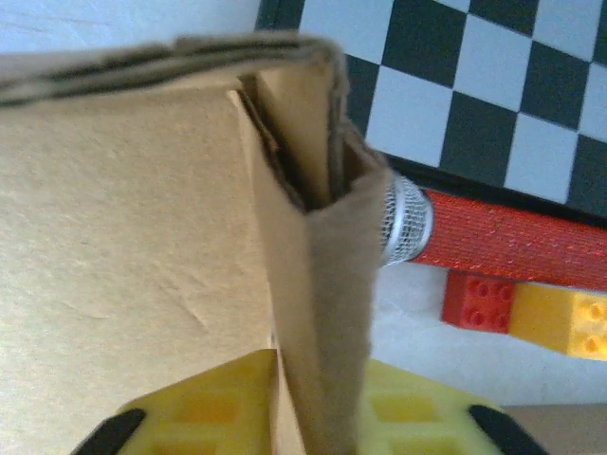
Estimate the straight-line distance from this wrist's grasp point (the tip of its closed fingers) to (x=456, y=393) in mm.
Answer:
37

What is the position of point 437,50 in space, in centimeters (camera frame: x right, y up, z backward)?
(6.7, 8.7, -18.0)

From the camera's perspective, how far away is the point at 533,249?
0.639 feet

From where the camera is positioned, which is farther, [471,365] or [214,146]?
[471,365]

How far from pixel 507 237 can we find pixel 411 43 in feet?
0.356

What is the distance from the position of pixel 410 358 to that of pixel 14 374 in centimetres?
20.4

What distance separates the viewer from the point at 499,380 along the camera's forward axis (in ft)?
0.781

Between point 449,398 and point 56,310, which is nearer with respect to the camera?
point 449,398

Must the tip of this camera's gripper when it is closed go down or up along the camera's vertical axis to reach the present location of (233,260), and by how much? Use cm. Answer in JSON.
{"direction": "up", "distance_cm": 2.0}

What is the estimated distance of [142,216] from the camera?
16.5 cm

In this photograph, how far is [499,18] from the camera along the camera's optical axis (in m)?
0.188

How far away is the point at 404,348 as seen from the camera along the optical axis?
0.730 ft

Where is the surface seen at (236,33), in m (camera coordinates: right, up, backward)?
(-0.033, 0.104, -0.198)

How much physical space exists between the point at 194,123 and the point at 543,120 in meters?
0.178

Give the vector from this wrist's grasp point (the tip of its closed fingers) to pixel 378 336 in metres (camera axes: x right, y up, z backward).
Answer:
(0.045, -0.028, -0.126)

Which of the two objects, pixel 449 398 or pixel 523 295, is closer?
pixel 449 398

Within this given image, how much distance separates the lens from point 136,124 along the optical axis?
15.9 cm

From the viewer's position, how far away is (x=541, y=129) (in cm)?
19.5

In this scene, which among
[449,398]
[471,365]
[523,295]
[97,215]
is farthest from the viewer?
[471,365]

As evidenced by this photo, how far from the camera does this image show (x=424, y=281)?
22.5 cm

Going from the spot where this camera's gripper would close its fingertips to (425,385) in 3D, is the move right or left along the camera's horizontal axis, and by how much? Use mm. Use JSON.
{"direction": "right", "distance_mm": 23}

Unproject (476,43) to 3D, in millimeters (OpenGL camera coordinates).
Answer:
(89, 93, -185)

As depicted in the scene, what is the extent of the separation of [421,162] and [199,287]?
0.395 ft

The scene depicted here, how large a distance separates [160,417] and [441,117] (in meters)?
0.174

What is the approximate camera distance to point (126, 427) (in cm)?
5.9

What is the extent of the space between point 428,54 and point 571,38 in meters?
0.088

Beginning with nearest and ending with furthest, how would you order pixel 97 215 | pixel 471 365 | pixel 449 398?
pixel 449 398 < pixel 97 215 < pixel 471 365
